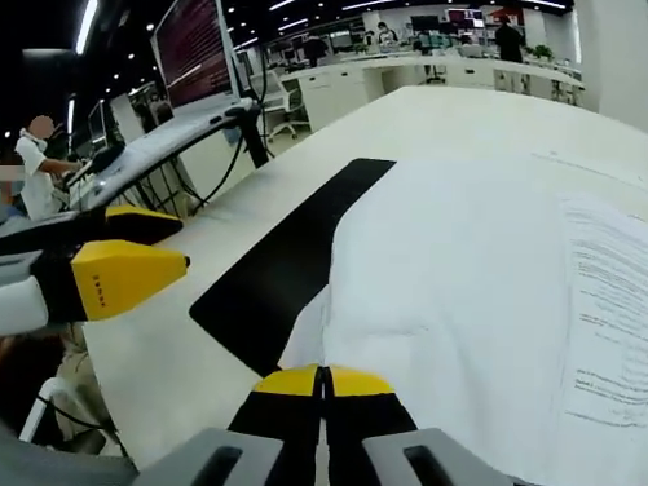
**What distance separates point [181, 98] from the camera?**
about 44.2 centimeters

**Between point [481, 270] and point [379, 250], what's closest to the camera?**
point [481, 270]

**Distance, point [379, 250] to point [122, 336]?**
about 27.8 centimeters

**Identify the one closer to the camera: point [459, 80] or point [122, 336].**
point [122, 336]

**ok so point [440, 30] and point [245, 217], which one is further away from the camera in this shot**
point [440, 30]

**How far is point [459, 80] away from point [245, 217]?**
about 219.5 centimeters

